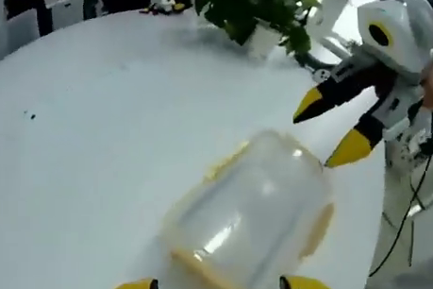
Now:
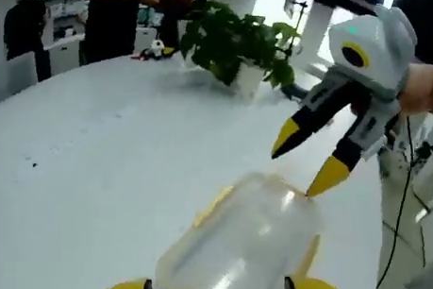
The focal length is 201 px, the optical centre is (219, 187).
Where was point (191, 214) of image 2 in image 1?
[199, 169]
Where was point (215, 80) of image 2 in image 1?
[228, 39]
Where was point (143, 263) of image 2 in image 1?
[147, 218]
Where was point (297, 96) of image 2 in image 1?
[310, 66]
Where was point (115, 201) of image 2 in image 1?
[120, 152]
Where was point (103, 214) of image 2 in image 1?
[106, 166]
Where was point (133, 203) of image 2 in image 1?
[138, 155]
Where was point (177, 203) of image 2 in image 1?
[185, 157]
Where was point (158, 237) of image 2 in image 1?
[164, 191]
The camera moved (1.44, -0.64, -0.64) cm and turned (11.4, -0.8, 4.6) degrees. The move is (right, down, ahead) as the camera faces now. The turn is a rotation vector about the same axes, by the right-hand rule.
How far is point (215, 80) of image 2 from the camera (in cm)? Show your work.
Same point in image 1: (228, 39)
Lens distortion: too large to triangulate
Depth ≈ 64.0 cm
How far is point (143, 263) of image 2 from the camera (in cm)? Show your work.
Same point in image 1: (147, 218)
Lens distortion: too large to triangulate
Depth ≈ 20.7 cm
